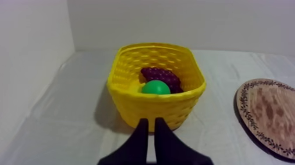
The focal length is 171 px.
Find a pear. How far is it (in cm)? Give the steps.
Pixel: (156, 87)
Opposite edges: (143, 87), (168, 87)
Apparent size = 168 - 143 = 25 px
Physical size ≈ 5.8 cm
Depth = focal length * physical size / apparent size = 171 * 5.8 / 25 = 39.7 cm
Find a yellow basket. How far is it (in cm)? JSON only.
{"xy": [153, 109], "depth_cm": 29.1}
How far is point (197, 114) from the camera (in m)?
0.380
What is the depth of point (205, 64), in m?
0.569
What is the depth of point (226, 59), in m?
0.589
